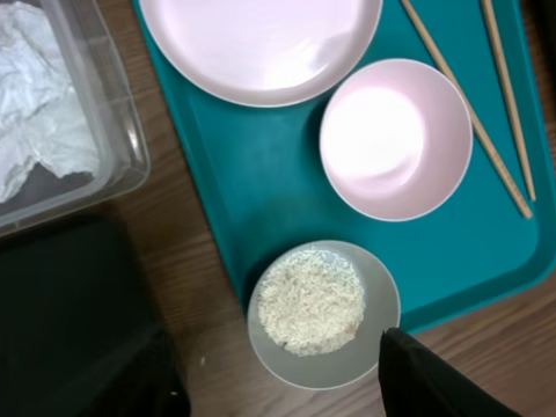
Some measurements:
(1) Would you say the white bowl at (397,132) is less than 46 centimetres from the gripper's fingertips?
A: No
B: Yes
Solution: B: Yes
